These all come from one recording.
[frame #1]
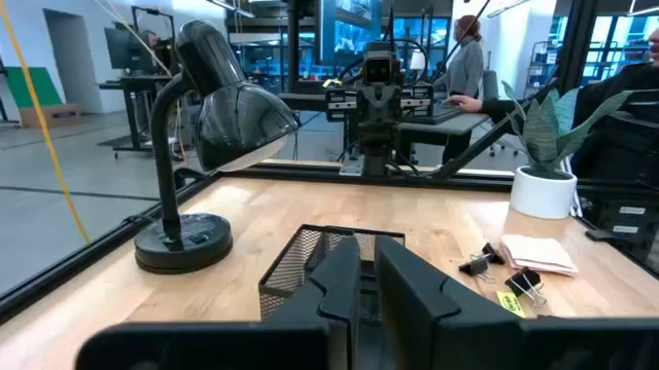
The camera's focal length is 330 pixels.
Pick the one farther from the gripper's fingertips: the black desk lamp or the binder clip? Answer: The binder clip
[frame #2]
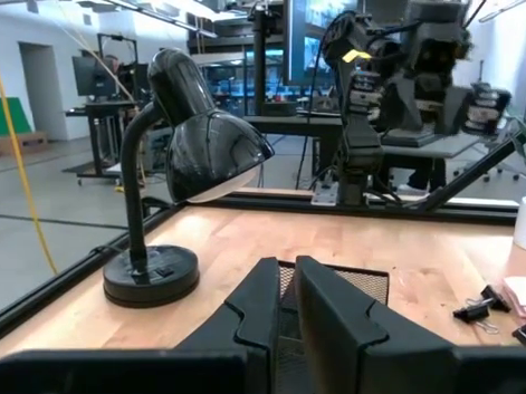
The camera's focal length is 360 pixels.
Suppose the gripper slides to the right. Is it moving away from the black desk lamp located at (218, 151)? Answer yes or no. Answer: Yes
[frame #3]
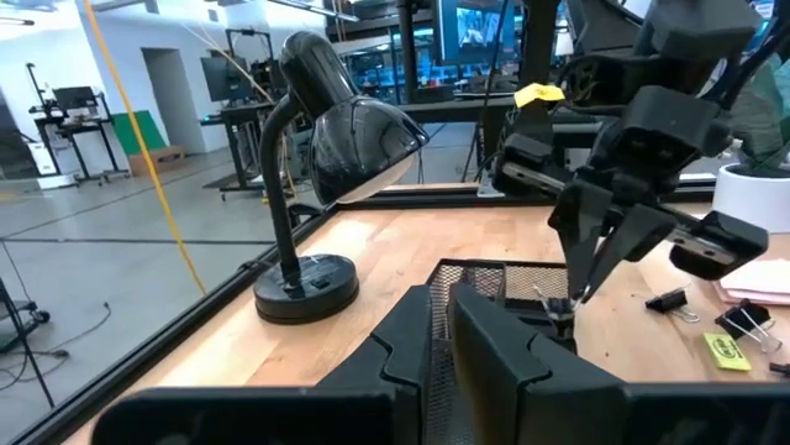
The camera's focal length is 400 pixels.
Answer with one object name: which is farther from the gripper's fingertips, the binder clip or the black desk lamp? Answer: The binder clip
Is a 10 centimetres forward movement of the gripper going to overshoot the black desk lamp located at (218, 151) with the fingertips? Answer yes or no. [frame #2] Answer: No
